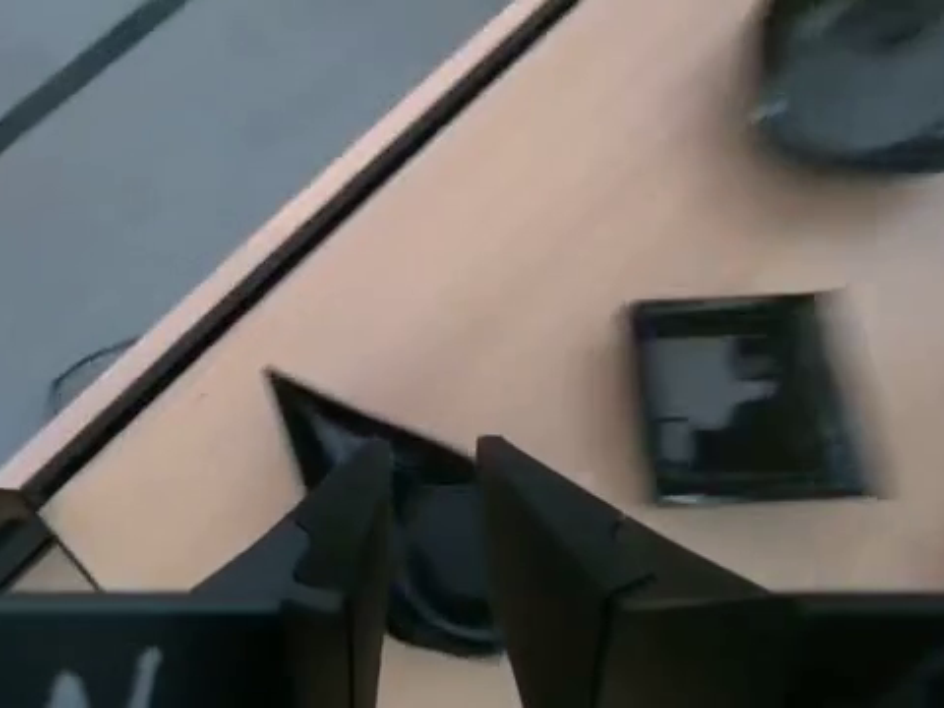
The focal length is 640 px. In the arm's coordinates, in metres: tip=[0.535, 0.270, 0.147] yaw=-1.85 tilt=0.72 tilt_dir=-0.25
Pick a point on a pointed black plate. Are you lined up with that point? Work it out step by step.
Pointed black plate: pixel (441, 608)
Going straight down, the gripper lands at: (423, 527)
Error right in the image ≈ 0.004 m
Error up in the image ≈ -0.022 m
Image right, in the arm's axes = (cos(yaw), sin(yaw)) = (cos(-1.85), sin(-1.85)) = (-0.276, -0.961)
Image up, in the arm's axes = (-sin(yaw), cos(yaw)) = (0.961, -0.276)
Move = error right × image right + error up × image up = 0.004 × (-0.276, -0.961) + (-0.022) × (0.961, -0.276) = (-0.022, 0.002) m
New position = tip + move = (0.535, 0.270) + (-0.022, 0.002) = (0.513, 0.272) m
Length of the move = √((-0.022)² + 0.002²) = 0.022 m
Lined up (within 0.02 m)? 0.022 ≥ 0.02, so no
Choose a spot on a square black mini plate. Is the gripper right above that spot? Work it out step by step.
Square black mini plate: pixel (748, 425)
Going straight down, the gripper lands at: (423, 527)
Error right in the image ≈ 0.098 m
Error up in the image ≈ 0.028 m
Image right, in the arm's axes = (cos(yaw), sin(yaw)) = (cos(-1.85), sin(-1.85)) = (-0.276, -0.961)
Image up, in the arm's axes = (-sin(yaw), cos(yaw)) = (0.961, -0.276)
Move = error right × image right + error up × image up = 0.098 × (-0.276, -0.961) + 0.028 × (0.961, -0.276) = (0.000, -0.102) m
New position = tip + move = (0.535, 0.270) + (0.000, -0.102) = (0.535, 0.168) m
Length of the move = √(0.000² + (-0.102)²) = 0.102 m
Lined up (within 0.02 m)? 0.102 ≥ 0.02, so no
